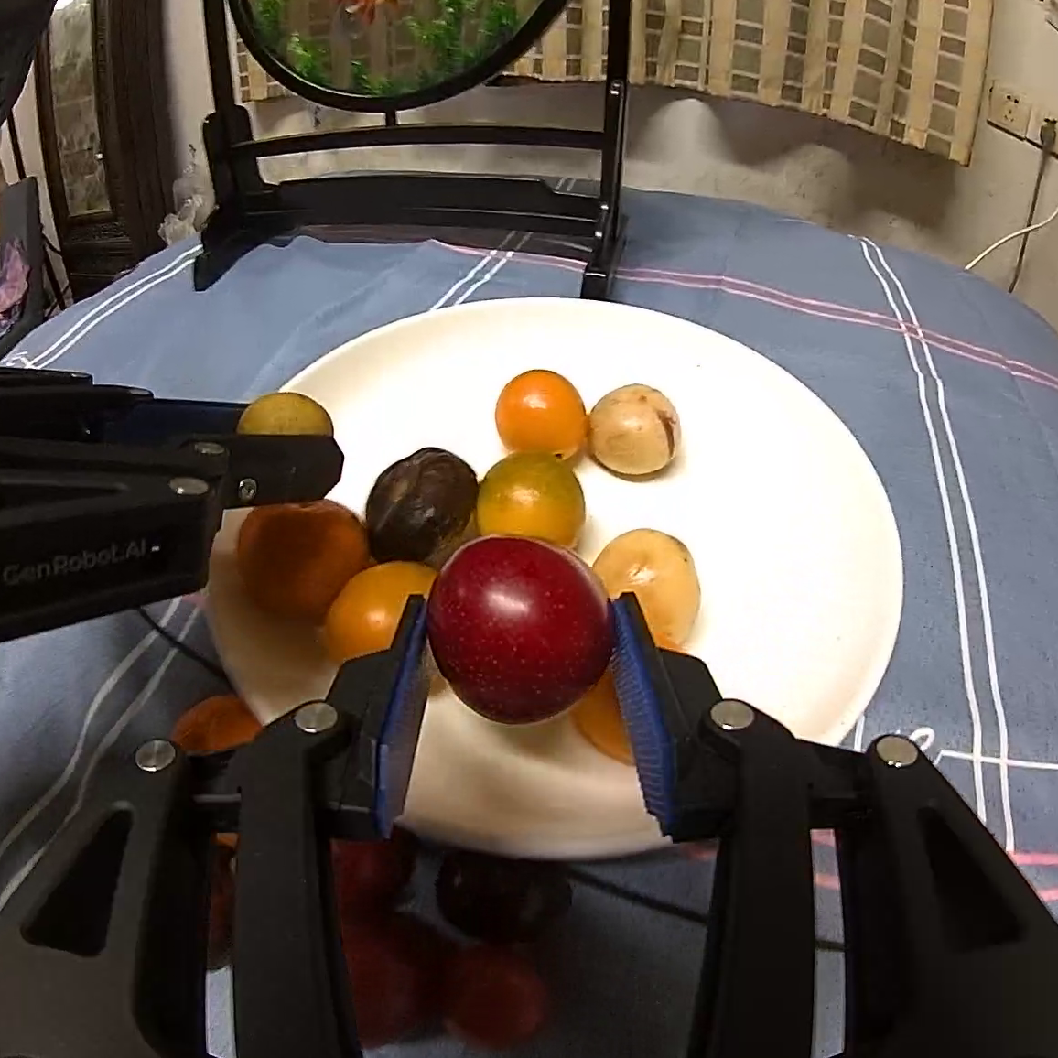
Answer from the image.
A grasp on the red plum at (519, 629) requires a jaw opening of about 3.6cm.
